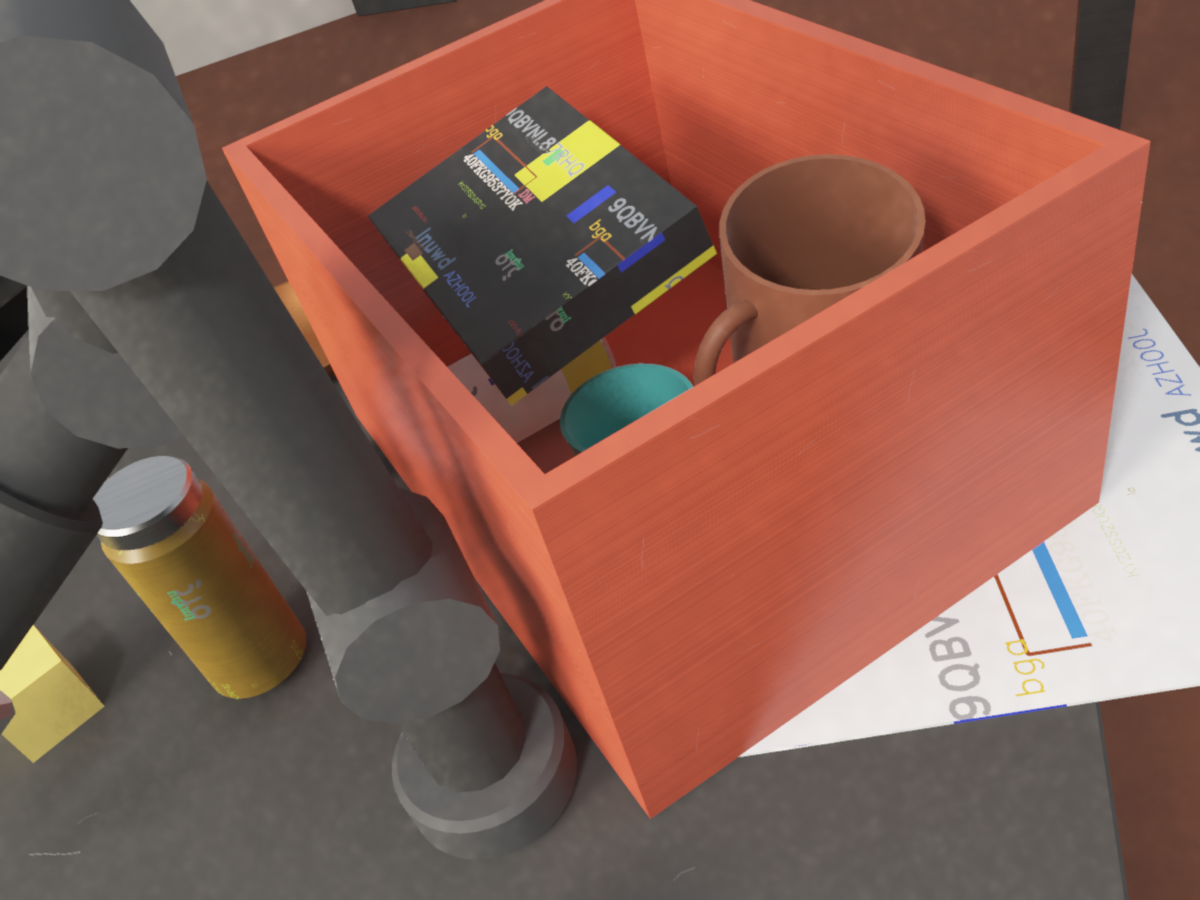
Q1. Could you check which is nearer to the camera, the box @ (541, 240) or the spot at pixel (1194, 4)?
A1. the box @ (541, 240)

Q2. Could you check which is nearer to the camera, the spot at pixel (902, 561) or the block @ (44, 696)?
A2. the spot at pixel (902, 561)

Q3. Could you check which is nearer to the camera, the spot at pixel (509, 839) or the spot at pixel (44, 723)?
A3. the spot at pixel (509, 839)

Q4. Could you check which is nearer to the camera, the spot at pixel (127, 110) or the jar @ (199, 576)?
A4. the spot at pixel (127, 110)

